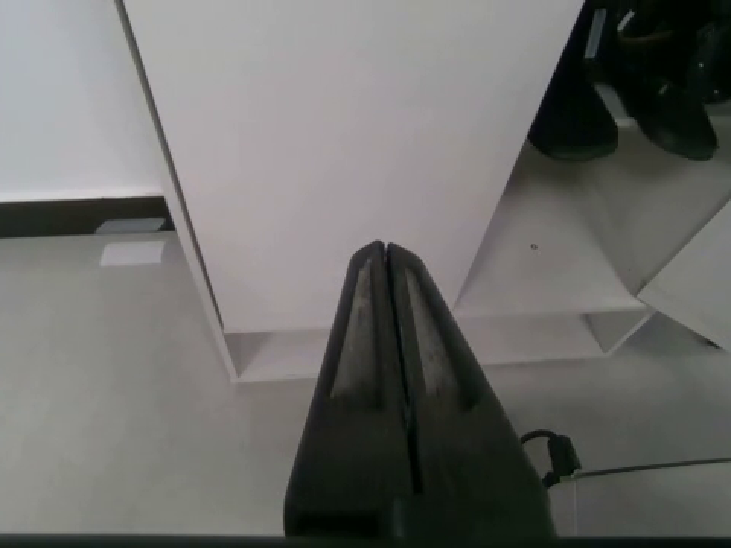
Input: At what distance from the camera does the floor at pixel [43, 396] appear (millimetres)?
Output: 543 mm.
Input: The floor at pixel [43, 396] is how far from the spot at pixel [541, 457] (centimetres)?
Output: 56.6 cm.
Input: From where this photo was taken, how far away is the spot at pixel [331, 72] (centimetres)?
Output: 29.3 cm.
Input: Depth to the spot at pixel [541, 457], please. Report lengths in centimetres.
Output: 56.3 cm.
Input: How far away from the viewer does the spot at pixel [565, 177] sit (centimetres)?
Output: 64.4 cm.
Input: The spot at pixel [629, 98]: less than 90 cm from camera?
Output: Yes.
